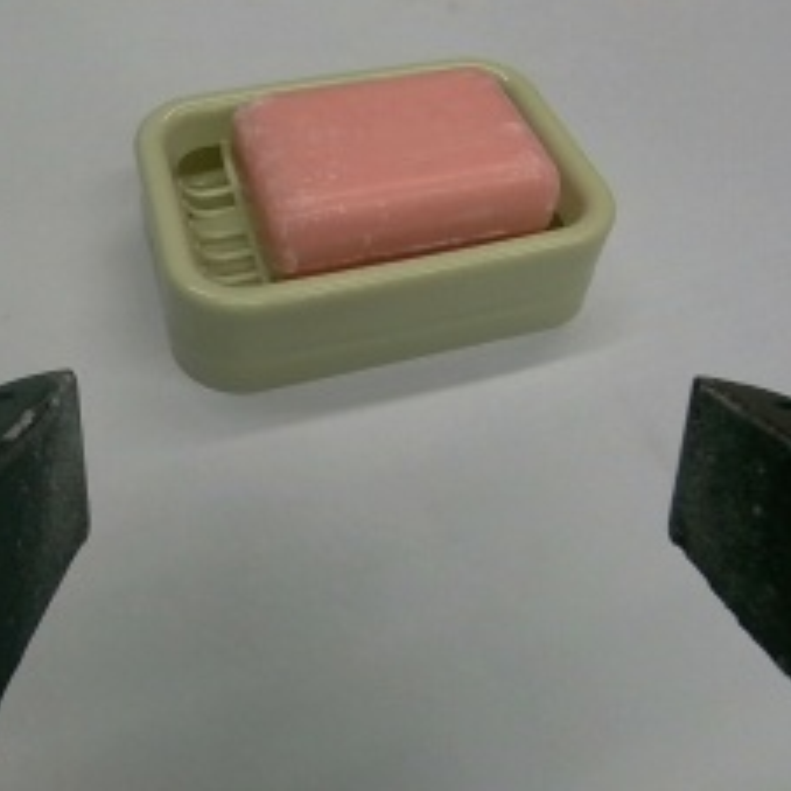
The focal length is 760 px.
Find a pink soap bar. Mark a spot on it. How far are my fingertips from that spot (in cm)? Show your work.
Where the fingertips would meet: at (369, 422), depth ≈ 11.4 cm
Pink soap bar: at (397, 169), depth ≈ 18.8 cm
Ahead = object depth − fingertip depth = 18.8 − 11.4 = 7.4 cm
Right of the fingertips ≈ 1.3 cm
Down from the fingertips ≈ -5.7 cm
Total distance = √(ahead² + right² + down²) = √(7.4² + 1.3² + (-5.7)²) = 9.4 cm
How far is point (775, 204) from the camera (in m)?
0.252
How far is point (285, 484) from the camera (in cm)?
18.7
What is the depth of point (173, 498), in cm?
18.4
